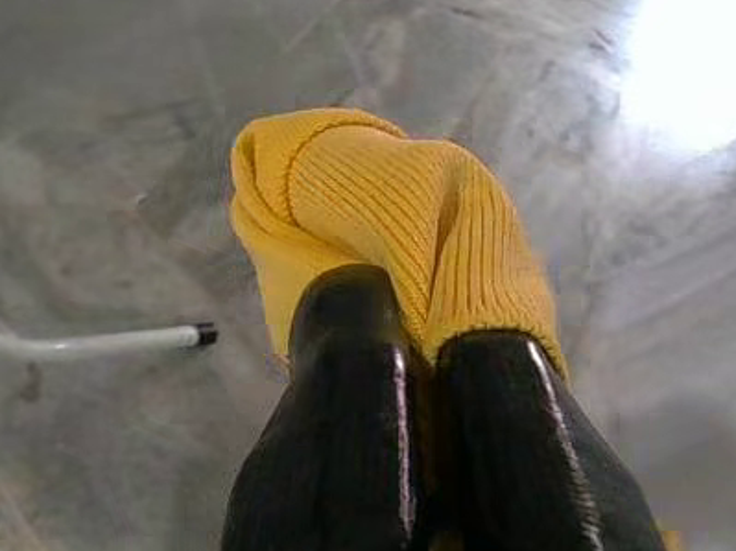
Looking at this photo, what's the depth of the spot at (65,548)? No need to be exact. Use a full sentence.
The spot at (65,548) is at a depth of 29 inches.
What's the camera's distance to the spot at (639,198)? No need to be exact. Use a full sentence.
Relative to the camera, the spot at (639,198) sits at a depth of 48 inches.
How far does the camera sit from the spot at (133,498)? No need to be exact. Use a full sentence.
The depth of the spot at (133,498) is 31 inches.
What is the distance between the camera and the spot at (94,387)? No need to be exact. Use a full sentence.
Along the camera's viewing axis, the spot at (94,387) is 33 inches out.
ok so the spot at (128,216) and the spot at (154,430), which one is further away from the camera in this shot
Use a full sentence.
Between the spot at (128,216) and the spot at (154,430), the one lying at greater depth is the spot at (128,216).
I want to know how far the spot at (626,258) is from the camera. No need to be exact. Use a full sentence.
The distance between the lens and the spot at (626,258) is 44 inches.
